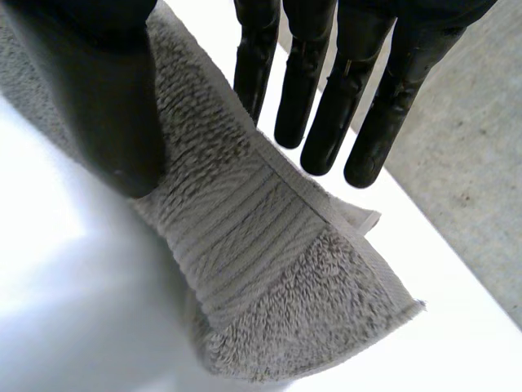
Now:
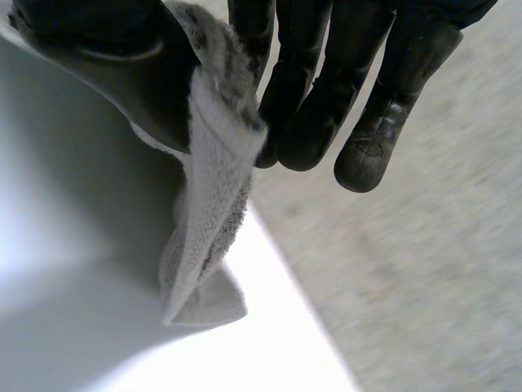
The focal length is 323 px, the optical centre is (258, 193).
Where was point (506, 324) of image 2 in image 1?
out of view
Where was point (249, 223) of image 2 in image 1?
[416, 218]
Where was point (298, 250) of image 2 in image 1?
[476, 243]
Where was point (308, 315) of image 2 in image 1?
[502, 316]
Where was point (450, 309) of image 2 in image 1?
out of view
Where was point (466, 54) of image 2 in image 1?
out of view
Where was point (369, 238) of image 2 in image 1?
out of view
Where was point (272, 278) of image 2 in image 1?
[454, 275]
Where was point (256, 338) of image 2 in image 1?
[467, 344]
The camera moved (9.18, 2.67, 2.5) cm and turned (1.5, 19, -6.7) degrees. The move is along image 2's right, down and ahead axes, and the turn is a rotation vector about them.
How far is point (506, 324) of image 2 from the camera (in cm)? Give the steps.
In image 1: out of view, so can't triangulate
Depth by eye ≈ 51.0 cm
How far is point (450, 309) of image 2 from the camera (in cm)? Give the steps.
In image 1: out of view, so can't triangulate
Depth by eye ≈ 53.8 cm
